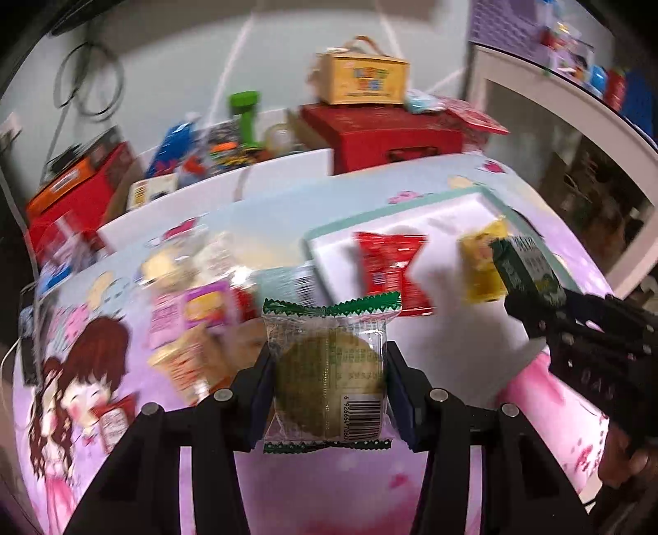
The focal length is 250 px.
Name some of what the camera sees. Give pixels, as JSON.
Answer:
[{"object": "clear-wrapped green round biscuit", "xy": [329, 383]}]

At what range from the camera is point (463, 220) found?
0.315m

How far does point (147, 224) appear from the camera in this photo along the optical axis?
321mm

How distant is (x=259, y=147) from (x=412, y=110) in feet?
1.256

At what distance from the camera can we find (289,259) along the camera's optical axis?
0.282 m

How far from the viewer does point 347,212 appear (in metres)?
0.330

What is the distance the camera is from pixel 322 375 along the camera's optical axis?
0.320ft

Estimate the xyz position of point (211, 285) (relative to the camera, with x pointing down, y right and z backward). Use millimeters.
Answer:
(3, -112, -227)

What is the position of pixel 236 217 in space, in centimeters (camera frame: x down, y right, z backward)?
(-9.3, -12.9, -33.1)

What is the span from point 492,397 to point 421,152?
0.482 metres

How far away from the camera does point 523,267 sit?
0.122 meters

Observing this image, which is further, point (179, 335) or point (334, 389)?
point (179, 335)

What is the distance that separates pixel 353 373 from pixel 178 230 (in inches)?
13.27

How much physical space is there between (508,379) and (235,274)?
0.987 ft

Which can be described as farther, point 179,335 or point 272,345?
point 179,335

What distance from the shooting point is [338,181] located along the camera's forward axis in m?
0.380

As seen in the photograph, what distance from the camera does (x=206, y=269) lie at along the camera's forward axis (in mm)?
253

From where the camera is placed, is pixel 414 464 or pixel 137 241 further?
pixel 137 241
